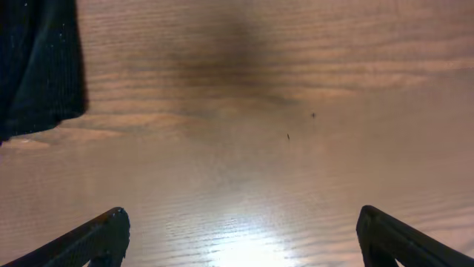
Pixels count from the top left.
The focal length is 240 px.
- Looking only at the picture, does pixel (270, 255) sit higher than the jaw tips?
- No.
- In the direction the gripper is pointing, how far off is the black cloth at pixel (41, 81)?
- 171 mm ahead.
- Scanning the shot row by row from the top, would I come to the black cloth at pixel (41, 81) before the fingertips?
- Yes.
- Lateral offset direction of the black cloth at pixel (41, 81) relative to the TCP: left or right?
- The black cloth at pixel (41, 81)? left.
